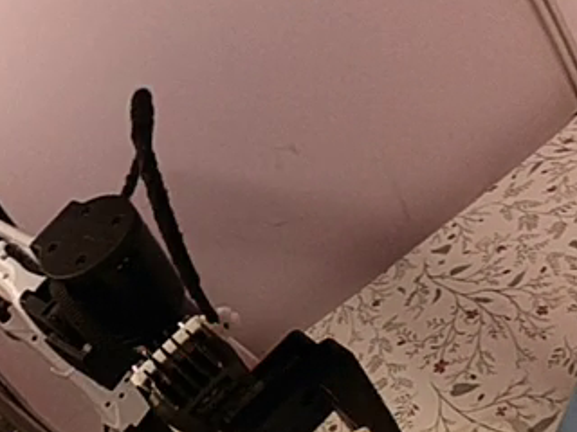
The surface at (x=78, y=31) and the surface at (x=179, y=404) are 65.1 centimetres apart.
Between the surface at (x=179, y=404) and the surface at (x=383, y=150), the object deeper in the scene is the surface at (x=383, y=150).
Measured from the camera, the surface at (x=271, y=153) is 85.0 centimetres away.
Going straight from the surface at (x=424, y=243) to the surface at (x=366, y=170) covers 13.6 centimetres.
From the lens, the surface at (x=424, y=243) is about 85.0 centimetres away.
